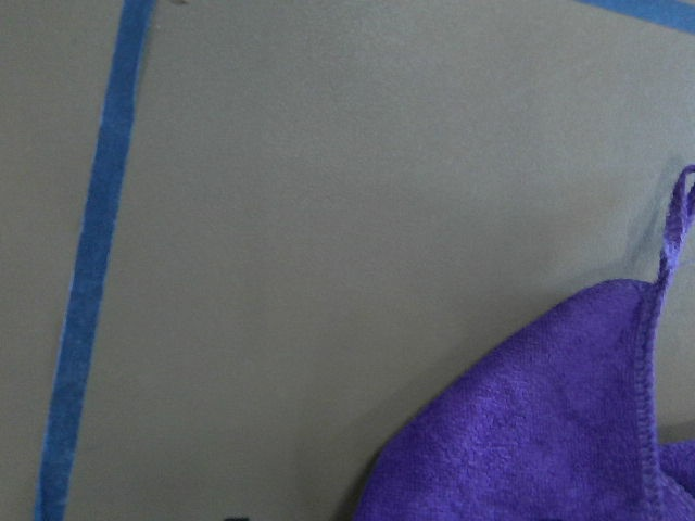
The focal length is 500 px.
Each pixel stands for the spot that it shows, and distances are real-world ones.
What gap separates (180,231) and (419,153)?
0.274 ft

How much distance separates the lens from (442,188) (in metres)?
0.173

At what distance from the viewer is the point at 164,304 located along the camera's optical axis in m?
0.163

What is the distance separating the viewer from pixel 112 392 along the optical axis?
0.162 metres

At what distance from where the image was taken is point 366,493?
0.512 ft

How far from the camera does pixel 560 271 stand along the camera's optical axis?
0.181 m

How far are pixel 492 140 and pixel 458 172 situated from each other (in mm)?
16

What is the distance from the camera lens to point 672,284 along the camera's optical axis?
0.618 feet

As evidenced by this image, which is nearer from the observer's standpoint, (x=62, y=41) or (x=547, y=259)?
(x=62, y=41)

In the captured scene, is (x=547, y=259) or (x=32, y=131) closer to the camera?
(x=32, y=131)

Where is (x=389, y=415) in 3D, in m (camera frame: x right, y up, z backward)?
(0.014, -0.055, -0.176)

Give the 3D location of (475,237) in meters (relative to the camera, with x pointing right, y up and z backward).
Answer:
(0.044, 0.008, -0.176)

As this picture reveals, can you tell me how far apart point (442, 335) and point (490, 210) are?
4.7 cm

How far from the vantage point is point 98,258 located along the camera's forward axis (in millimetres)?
159

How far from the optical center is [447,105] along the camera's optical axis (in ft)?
0.564

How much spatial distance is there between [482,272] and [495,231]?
0.015 metres

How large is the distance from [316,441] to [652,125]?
0.165 metres

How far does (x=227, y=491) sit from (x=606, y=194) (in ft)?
0.553

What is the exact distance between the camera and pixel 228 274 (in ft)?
0.541

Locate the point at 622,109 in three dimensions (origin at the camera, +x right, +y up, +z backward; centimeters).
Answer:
(9.9, 5.4, -18.1)
